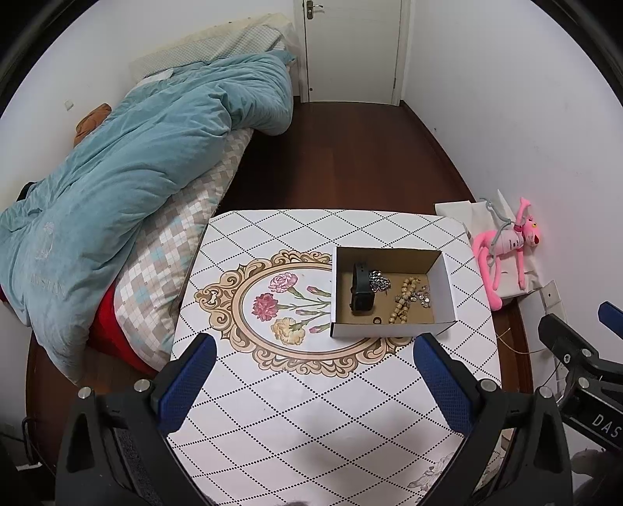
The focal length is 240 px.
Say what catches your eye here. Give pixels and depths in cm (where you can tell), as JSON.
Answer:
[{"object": "black watch", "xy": [361, 290], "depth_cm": 33.6}, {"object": "teal duvet", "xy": [129, 167], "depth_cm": 34.6}, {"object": "beaded bracelet", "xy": [405, 302]}, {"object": "patterned table", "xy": [296, 420], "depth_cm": 28.6}, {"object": "open cardboard box", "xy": [391, 329], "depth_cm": 30.6}, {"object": "silver chain", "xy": [380, 280]}]

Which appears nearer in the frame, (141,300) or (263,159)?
(141,300)

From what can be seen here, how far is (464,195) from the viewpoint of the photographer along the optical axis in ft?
3.630

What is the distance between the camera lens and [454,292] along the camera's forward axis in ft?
1.243

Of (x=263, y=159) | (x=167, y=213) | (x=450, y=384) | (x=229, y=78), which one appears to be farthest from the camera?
(x=263, y=159)

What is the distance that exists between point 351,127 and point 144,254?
162.7cm

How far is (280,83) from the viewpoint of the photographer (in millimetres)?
1009

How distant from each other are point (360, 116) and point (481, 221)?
1.407 meters

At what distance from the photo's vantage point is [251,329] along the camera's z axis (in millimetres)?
361

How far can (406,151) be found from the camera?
1369 mm

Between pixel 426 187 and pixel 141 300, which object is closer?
pixel 141 300

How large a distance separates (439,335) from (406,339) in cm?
6.0

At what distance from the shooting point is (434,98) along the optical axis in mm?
1201

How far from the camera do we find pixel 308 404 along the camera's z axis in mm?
300

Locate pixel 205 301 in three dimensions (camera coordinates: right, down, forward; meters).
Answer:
(-0.190, 0.065, 0.387)

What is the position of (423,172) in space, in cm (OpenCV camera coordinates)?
(65.6, -55.6, 125.2)

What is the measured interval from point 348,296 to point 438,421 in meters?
0.257

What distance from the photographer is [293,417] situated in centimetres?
28.9
